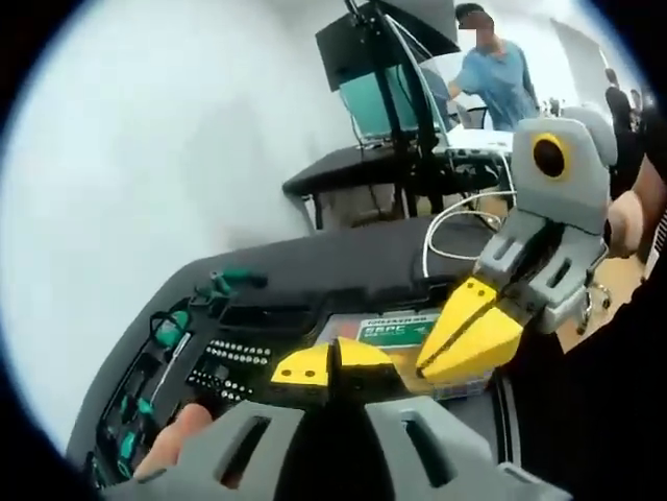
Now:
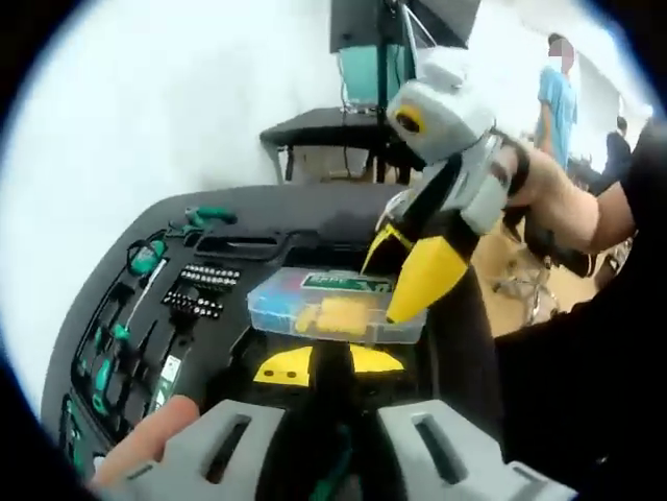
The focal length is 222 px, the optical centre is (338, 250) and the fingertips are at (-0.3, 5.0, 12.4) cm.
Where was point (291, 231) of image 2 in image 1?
[327, 292]
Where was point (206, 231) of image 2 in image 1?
[232, 299]
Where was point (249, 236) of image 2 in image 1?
[280, 304]
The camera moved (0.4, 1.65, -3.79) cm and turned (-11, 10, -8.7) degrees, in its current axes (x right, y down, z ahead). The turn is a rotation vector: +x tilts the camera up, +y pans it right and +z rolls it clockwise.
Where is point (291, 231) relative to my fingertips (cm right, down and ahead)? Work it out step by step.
Same point in image 1: (327, 292)
Lens distortion: too large to triangulate
Estimated depth ≈ 22.8 cm
Right of the camera = (x - centre x) · depth / focal length = (291 - 338) · 22.8 / 222 = -4.8 cm
Down from the camera = (y - centre y) · depth / focal length = (231 - 250) · 22.8 / 222 = -2.0 cm
From the fingertips = (right, down, depth) - fingertips = (-4.8, -2.0, 22.8) - (-0.3, 5.0, 12.4) = (-4.5, -7.0, 10.4) cm
Would the fingertips close on that exact spot? no
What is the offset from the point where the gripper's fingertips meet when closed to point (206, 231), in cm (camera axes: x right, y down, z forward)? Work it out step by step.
Same point in image 1: (232, 299)
Lens distortion: too large to triangulate
Estimated depth ≈ 24.1 cm
Right of the camera ≈ -16.4 cm
Down from the camera ≈ -2.4 cm
From the fingertips = (right, down, depth) - fingertips = (-16.4, -2.4, 24.1) - (-0.3, 5.0, 12.4) = (-16.1, -7.4, 11.7) cm
Would the fingertips close on that exact spot? no
